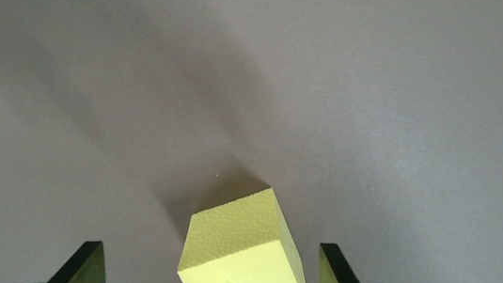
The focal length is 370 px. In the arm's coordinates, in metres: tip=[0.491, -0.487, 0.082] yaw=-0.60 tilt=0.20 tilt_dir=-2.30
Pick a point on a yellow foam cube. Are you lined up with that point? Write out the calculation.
Yellow foam cube: at (241, 267)
Where the gripper would land: (222, 182)
Gap right in the picture ≈ 0.014 m
Gap up in the picture ≈ -0.023 m
Picture right, in the arm's axes = (cos(yaw), sin(yaw)) = (cos(-0.60), sin(-0.60)) = (0.825, -0.565)
Picture up, in the arm's axes = (-sin(yaw), cos(yaw)) = (0.565, 0.825)
Move = gap right · picture right + gap up · picture up = 0.014 · (0.825, -0.565) + (-0.023) · (0.565, 0.825) = (-0.001, -0.027) m
Goal = tip + move = (0.491, -0.487) + (-0.001, -0.027) = (0.490, -0.514) m
Distance to move = √((-0.001)² + (-0.027)²) = 0.027 m
Lined up (within 0.02 m)? 0.027 ≥ 0.02, so no
